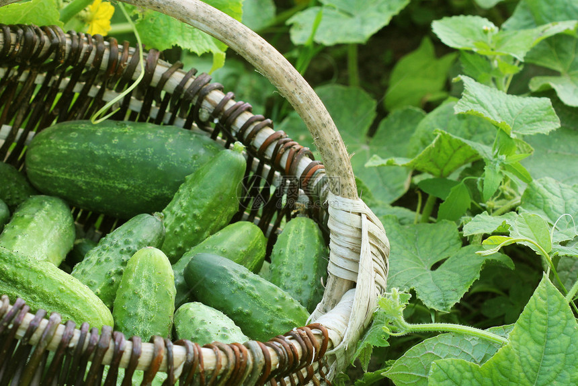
- What does the twine wrapping on handle near <357, 267> measure across (m)?
- 0.041 m
- Need to know how long the dark green cucumber near <115, 163> is before moving on. Use m.
- 0.166 m
- Ignore everything else; how wide is the green plant stem near <451, 329> (m)?
- 0.006 m
- Distance of the dark green cucumber near <115, 163> from the lens (m)?
- 0.668 m
- Could you estimate how far the green plant stem near <451, 329> is from the camera (m)?
- 0.552 m
- Checking: how far is the twine wrapping on handle near <357, 267> from my camera right now (m)?
- 0.557 m
